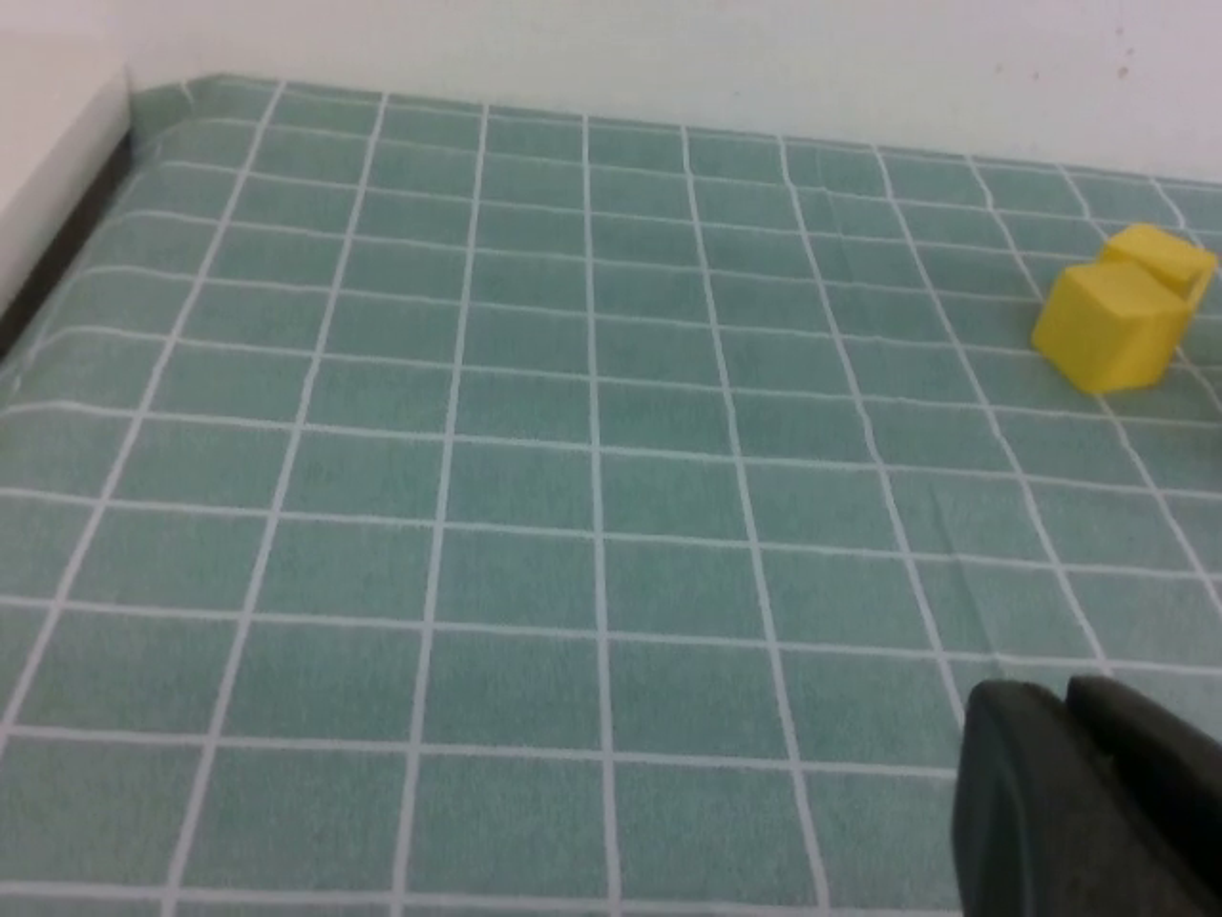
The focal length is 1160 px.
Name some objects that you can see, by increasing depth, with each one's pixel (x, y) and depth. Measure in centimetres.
1. yellow block: [1106, 325]; 42.5 cm
2. yellow block: [1184, 268]; 45.1 cm

